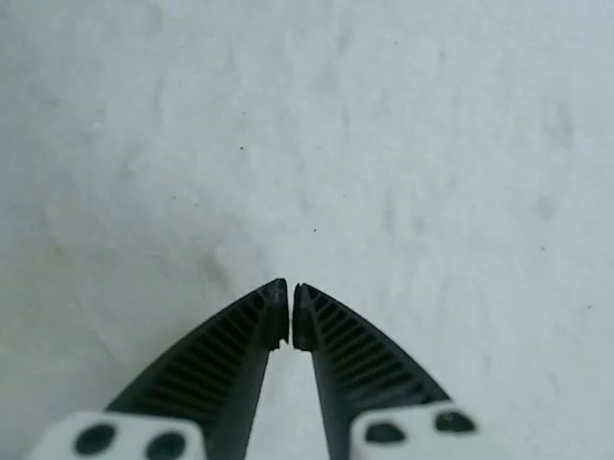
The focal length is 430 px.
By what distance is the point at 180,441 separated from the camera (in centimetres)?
7.4

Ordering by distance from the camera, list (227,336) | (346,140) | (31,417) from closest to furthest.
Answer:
(227,336), (31,417), (346,140)

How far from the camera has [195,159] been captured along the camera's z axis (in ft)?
0.527

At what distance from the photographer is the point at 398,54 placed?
0.183m

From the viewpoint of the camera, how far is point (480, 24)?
19.3cm

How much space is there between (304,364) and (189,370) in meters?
0.075

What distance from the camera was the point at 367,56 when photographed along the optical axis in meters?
0.180

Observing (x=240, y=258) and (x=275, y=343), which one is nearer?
(x=275, y=343)

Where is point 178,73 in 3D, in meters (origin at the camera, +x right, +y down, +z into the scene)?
(-0.046, -0.056, 0.164)

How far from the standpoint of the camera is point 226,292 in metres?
0.157

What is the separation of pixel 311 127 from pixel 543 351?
132 mm

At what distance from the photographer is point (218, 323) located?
108 millimetres

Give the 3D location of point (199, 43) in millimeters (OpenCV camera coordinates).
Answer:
(-39, -69, 167)

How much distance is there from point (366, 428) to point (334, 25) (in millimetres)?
156

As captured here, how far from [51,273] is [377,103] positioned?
13.6 centimetres

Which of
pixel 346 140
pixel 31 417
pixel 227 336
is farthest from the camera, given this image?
pixel 346 140

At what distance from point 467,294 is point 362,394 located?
4.15 inches

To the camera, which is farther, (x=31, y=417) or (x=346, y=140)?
(x=346, y=140)

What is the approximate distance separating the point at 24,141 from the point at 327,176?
0.108 m

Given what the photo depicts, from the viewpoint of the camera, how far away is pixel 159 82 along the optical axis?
0.531ft

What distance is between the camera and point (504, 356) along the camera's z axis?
0.176m

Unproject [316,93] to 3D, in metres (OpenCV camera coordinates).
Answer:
(0.006, -0.052, 0.174)

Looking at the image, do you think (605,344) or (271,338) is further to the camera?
(605,344)
